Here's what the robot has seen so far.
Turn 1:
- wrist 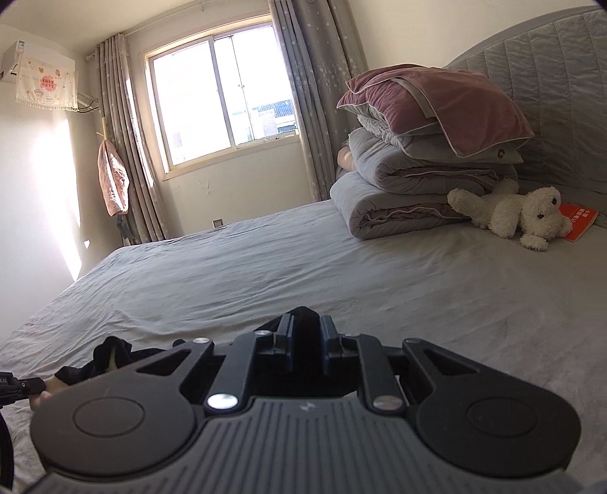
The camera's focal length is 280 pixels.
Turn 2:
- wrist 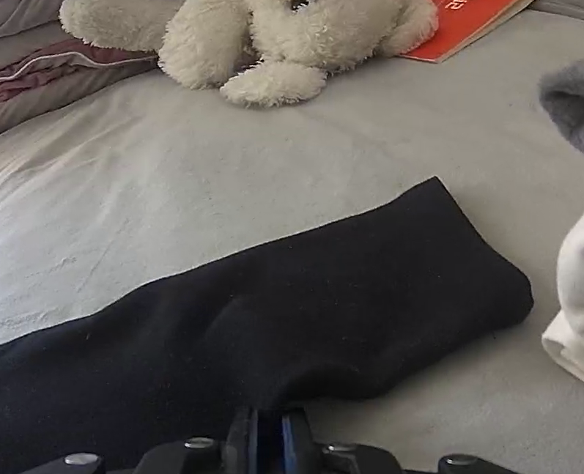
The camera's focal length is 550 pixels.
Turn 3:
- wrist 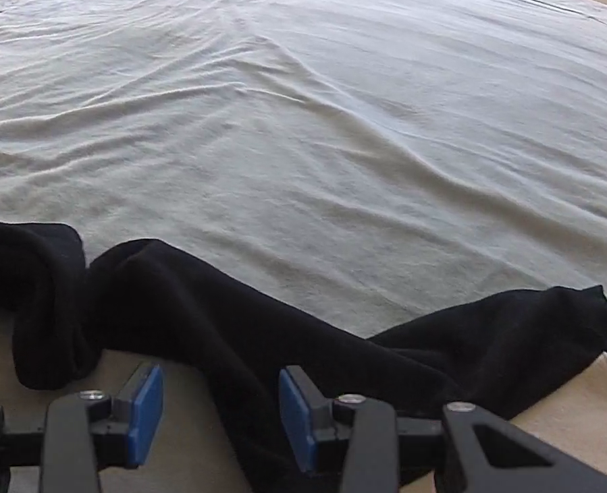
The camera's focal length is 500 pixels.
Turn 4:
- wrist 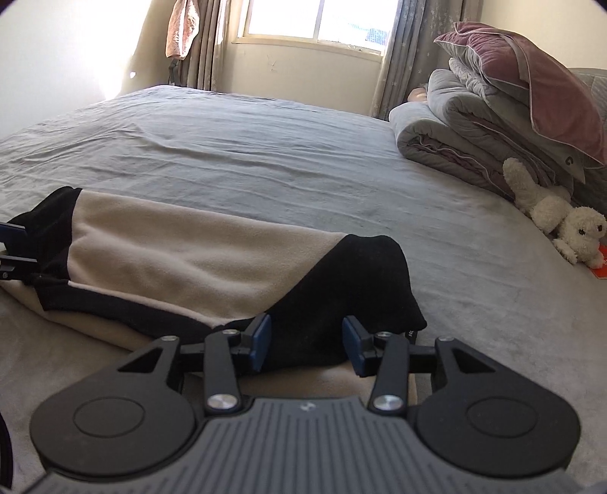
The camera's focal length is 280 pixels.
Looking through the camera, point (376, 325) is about 6.8 in away.
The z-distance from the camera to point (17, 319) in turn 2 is 9.6 in.
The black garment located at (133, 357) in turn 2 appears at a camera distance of 6.9 in.
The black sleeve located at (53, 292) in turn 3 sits 7.7 in from the camera.
